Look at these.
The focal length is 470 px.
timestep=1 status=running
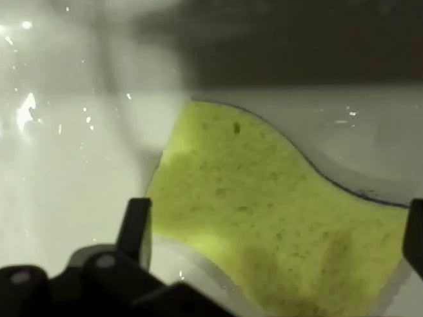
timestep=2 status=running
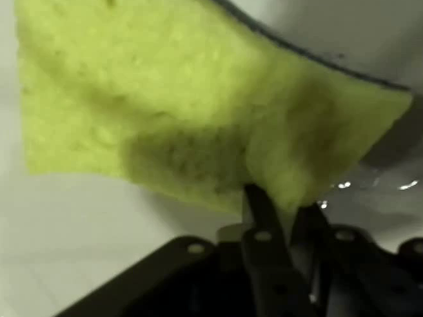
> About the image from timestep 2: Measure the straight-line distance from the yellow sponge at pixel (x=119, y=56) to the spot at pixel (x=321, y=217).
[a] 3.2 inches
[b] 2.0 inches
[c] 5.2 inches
[a]
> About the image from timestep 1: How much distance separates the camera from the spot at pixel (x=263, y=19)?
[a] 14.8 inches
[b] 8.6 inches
[b]
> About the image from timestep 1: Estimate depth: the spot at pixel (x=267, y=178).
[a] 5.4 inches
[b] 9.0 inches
[b]
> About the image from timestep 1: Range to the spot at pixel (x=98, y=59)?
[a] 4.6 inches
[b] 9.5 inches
[b]
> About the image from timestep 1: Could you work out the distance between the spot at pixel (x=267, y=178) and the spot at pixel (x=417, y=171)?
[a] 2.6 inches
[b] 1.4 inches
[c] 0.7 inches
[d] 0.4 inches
[a]
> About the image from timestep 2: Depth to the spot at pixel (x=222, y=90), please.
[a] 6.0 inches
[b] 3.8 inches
[a]
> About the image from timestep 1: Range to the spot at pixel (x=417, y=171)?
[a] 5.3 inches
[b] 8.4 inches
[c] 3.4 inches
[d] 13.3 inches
[b]
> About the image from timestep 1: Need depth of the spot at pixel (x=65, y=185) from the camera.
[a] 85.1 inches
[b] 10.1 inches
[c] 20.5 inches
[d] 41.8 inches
[b]
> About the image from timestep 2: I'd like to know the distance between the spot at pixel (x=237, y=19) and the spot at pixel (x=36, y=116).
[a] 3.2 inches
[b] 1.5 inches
[a]
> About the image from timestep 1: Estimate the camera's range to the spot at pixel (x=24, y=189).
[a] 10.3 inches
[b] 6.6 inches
[a]
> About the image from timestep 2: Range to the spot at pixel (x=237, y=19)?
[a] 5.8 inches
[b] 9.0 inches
[a]
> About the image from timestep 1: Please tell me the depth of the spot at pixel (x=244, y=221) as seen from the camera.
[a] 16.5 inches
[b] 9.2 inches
[b]
